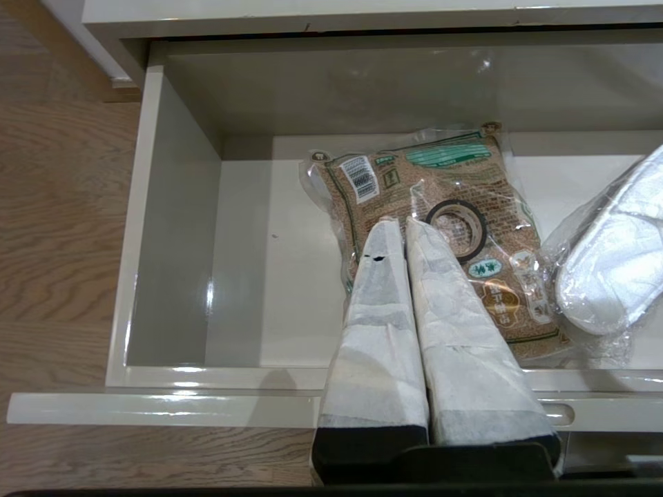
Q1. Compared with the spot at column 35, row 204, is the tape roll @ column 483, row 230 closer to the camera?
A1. yep

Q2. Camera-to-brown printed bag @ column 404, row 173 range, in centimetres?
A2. 47.3

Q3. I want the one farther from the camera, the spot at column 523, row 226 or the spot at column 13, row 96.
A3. spot at column 13, row 96

